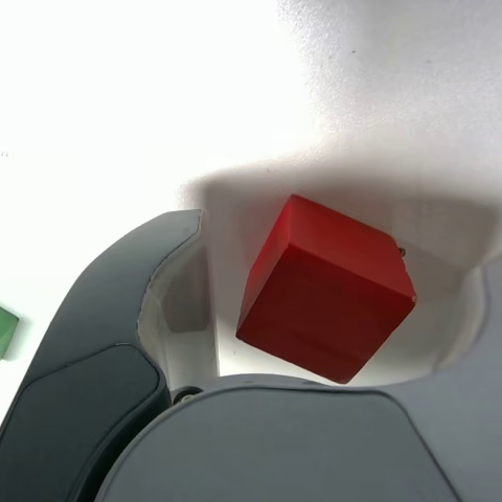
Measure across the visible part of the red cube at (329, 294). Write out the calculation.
Real size ≈ 5.3 cm
Opposite edges: (298, 365), (361, 222)
Size in pixels = √((361 - 298)² + (365 - 222)²) = 156 px
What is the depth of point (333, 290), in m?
0.116
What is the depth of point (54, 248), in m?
0.182
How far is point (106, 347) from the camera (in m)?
0.075
